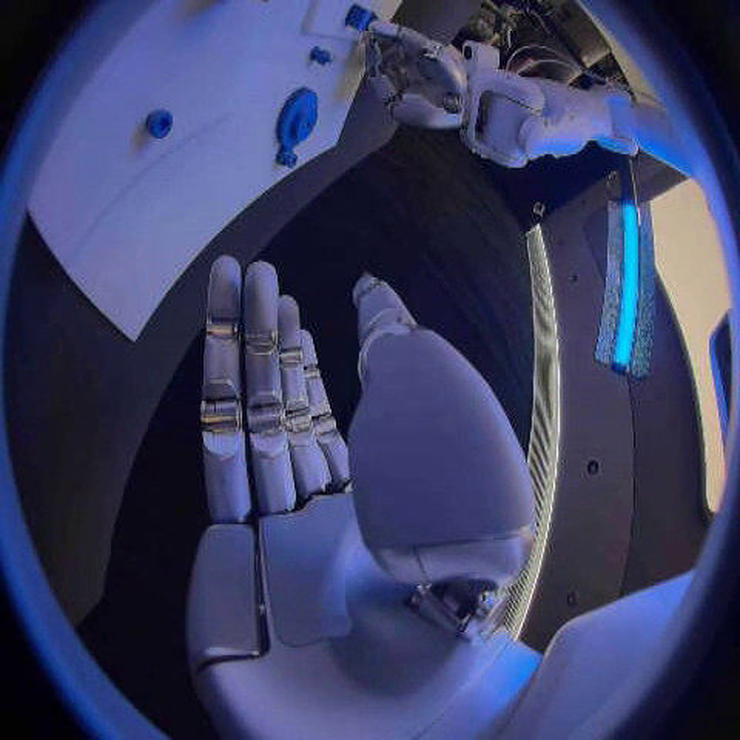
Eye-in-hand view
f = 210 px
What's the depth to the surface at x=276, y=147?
It's roughly 17.3 centimetres from the lens.
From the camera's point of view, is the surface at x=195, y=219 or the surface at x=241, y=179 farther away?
the surface at x=241, y=179
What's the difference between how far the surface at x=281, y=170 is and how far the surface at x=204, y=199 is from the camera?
It's 8.2 centimetres deeper.
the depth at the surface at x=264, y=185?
I'd estimate 20.3 centimetres.
